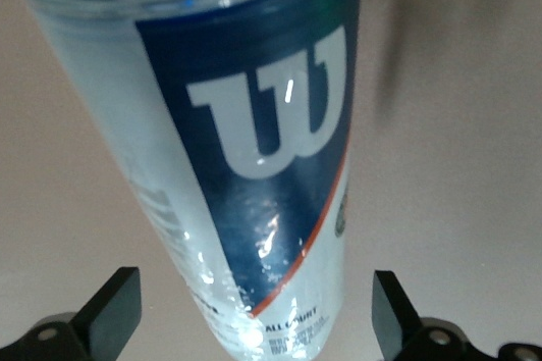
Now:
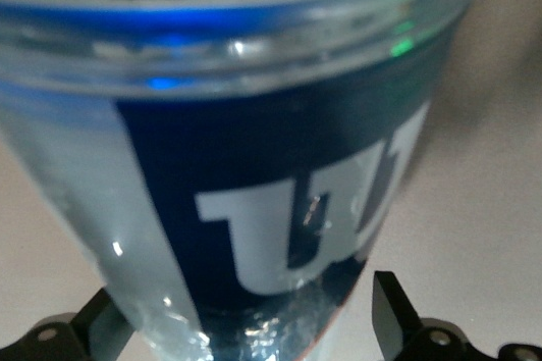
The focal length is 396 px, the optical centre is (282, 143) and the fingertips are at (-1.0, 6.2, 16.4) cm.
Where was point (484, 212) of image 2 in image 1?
[471, 141]
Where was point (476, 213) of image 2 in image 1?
[464, 143]
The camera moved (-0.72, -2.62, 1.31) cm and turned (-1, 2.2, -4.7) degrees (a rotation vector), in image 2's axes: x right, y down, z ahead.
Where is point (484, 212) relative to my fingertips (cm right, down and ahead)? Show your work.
Match in image 1: (471, 141)
Lens distortion: small
With the camera's turn undone = (471, 141) rotated by (1, -2.2, 4.7) degrees = (452, 149)
Disparity in y = 149 - 212 = -63 px
Pixels from centre = 149 - 143 = 6 px
Depth = (focal length * move down - pixels from centre * move ahead) / disparity = (396 * (-2.62) - 6 * 1.31) / (-63) = (-1037.52 - 7.86) / (-63) = -1045.38 / (-63) = 16.6 cm
Right of the camera = (x - centre x) * depth / focal length = (484 - 282) * 16.6 / 396 = 8.5 cm
Down from the camera = (y - centre y) * depth / focal length = (212 - 143) * 16.6 / 396 = 2.9 cm
Offset = (right, down, depth) - fingertips = (8.5, 2.9, 16.6) - (-1.0, 6.2, 16.4) = (9.5, -3.3, 0.2) cm
Between the fingers? no
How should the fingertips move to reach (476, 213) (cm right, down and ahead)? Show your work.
Match in image 1: (464, 143)
Lens distortion: small
With the camera's turn undone = (464, 143) rotated by (1, -2.2, 4.7) degrees = (446, 150)
Disparity in y = 150 - 213 = -63 px
Pixels from centre = 150 - 143 = 7 px
Depth = (focal length * move down - pixels from centre * move ahead) / disparity = (396 * (-2.62) - 7 * 1.31) / (-63) = (-1037.52 - 9.17) / (-63) = -1046.69 / (-63) = 16.6 cm
Right of the camera = (x - centre x) * depth / focal length = (476 - 282) * 16.6 / 396 = 8.1 cm
Down from the camera = (y - centre y) * depth / focal length = (213 - 143) * 16.6 / 396 = 2.9 cm
Offset = (right, down, depth) - fingertips = (8.1, 2.9, 16.6) - (-1.0, 6.2, 16.4) = (9.1, -3.3, 0.2) cm
Between the fingers? no
